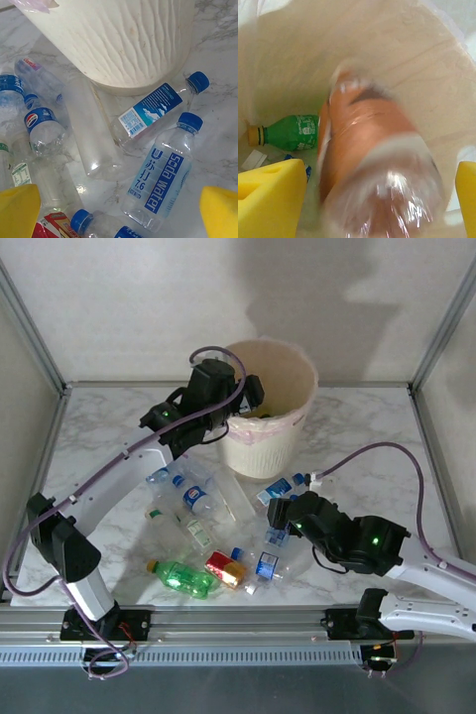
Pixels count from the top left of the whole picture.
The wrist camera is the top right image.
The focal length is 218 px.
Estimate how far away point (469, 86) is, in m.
0.247
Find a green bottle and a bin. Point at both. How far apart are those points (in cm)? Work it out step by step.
Green bottle: at (290, 132), depth ≈ 33.0 cm
Bin: at (440, 71), depth ≈ 27.0 cm
Difference across the image ≈ 22.7 cm
Depth difference = 33.0 - 27.0 = 6.0 cm
Straight-line distance = sqrt(difference across the image^2 + depth difference^2) = sqrt(22.7^2 + 6.0^2) = 23.5 cm
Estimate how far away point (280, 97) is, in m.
0.328
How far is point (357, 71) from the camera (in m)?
0.332
